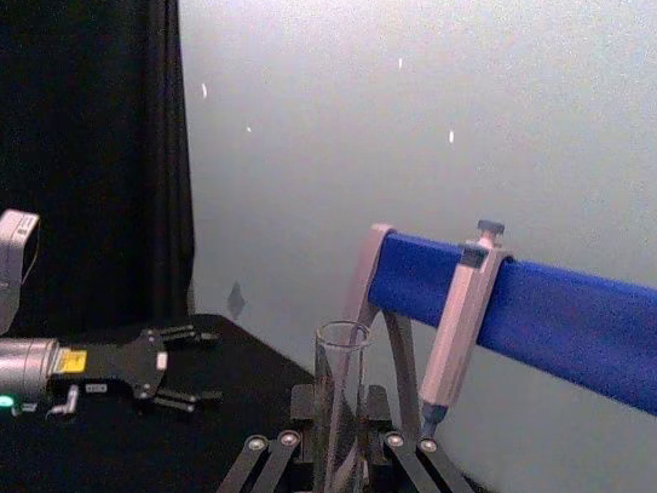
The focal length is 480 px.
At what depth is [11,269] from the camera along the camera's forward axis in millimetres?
339

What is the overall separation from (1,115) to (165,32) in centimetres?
36.2

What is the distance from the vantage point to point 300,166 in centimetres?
73.3

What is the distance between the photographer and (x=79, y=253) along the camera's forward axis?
976mm

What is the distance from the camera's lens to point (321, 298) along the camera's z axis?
0.72 metres

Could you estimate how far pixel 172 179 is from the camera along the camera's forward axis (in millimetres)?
1049

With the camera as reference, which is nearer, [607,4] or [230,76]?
[607,4]

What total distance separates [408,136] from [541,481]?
0.38m

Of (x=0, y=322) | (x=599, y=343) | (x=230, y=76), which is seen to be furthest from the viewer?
(x=230, y=76)

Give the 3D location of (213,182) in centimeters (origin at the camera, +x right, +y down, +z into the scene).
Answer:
(-23.7, -13.2, 97.5)

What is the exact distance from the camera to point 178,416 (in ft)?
1.39

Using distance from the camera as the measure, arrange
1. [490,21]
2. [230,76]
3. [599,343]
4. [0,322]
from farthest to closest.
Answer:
1. [230,76]
2. [490,21]
3. [0,322]
4. [599,343]

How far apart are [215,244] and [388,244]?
62.5 cm

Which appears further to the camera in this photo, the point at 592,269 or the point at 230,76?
the point at 230,76

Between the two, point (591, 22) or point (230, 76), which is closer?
point (591, 22)

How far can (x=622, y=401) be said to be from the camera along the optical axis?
0.909 ft

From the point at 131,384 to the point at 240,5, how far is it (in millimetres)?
676

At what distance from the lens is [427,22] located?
1.708ft

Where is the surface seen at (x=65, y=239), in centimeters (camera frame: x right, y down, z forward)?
(-53.6, -1.5, 95.4)

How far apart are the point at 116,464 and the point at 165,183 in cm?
66.8

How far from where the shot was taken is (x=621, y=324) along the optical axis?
28.4cm

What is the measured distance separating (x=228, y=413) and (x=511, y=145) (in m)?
0.47

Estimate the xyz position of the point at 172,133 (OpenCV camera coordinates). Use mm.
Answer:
(-342, -247, 1034)
